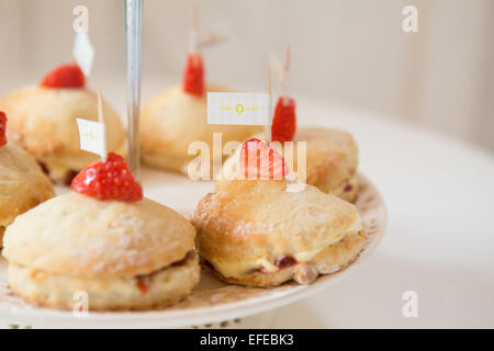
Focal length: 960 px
Pixel column 213, row 233 lies at roughly 36 cm from the camera.
The estimated distance from the white paper tag located at column 238, row 109 to the red strawberry located at column 108, row 180 is 6 cm.
Measured in 3D, the distance from pixel column 213, row 233 to pixel column 339, row 176 is 9 cm.
Depth-wise, of pixel column 339, row 176 and pixel column 234, row 299, the nearer is pixel column 234, row 299.
The range from the camera to the red strawberry located at column 108, row 180 is 35 cm.
Measured point to point, pixel column 2, row 167 and pixel column 234, row 299 are 12 cm apart.
Pixel column 2, row 167 is at a depth of 39 cm.
